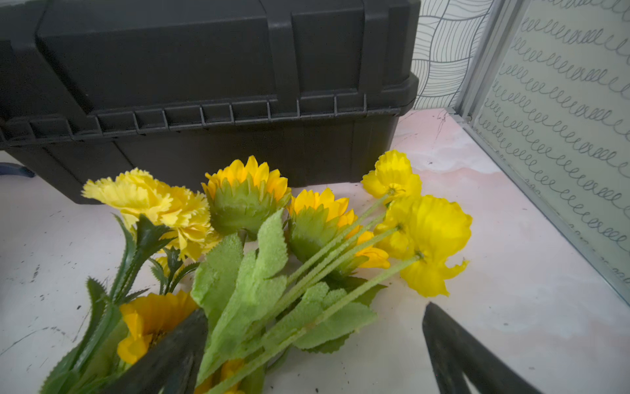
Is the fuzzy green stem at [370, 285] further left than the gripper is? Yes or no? no
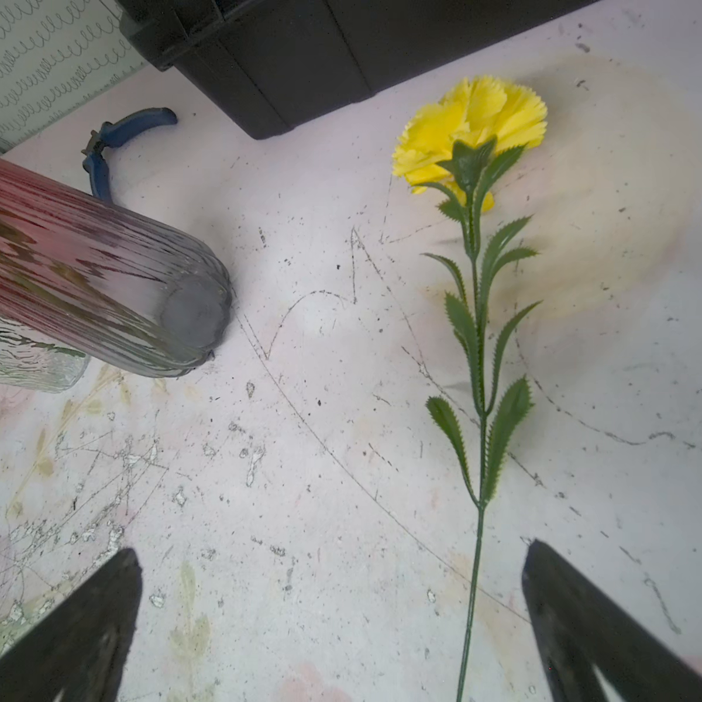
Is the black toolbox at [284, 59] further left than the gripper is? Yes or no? yes
